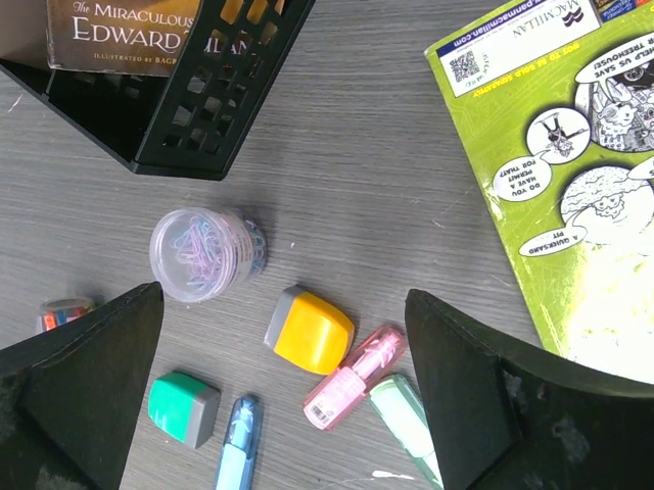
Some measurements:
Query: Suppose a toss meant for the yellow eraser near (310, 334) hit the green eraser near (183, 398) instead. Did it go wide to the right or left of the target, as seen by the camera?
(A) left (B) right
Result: A
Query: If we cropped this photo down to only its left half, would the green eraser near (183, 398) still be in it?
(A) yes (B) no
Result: A
